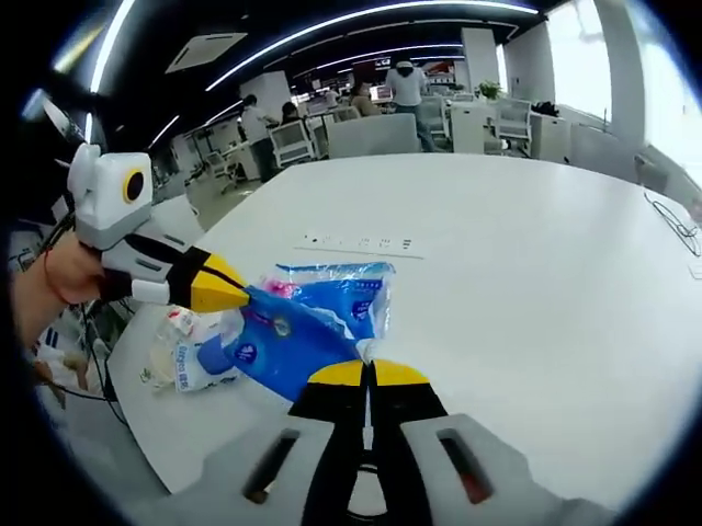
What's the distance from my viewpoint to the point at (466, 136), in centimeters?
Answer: 234.0 cm.
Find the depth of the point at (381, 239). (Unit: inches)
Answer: 17.6 in.
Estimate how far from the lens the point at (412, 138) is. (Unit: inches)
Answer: 36.0 in.
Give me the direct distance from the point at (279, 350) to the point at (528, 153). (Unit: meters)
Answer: 3.487 m.
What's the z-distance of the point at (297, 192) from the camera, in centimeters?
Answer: 75.2 cm.
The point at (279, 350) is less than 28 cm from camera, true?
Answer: Yes.
